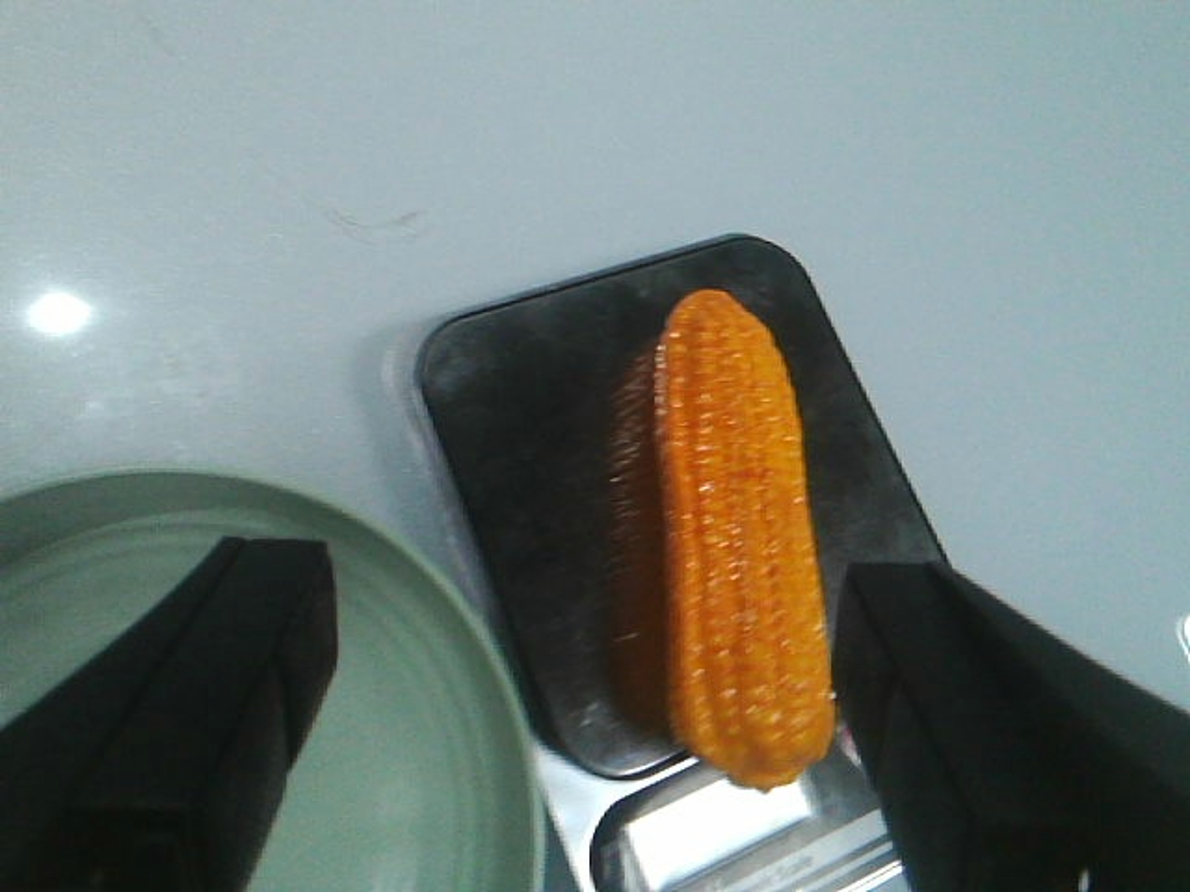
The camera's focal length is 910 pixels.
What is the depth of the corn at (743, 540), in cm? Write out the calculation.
Physical size ≈ 13.0 cm
Edge pixels: (733, 298), (755, 786)
Apparent size = √((755 - 733)² + (786 - 298)²) = 488 px
Distance from the camera = focal length · physical size / apparent size = 910 · 13.0 / 488 = 24.2 cm
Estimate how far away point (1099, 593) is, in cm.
33.7
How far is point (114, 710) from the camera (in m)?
0.078
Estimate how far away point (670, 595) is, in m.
0.237
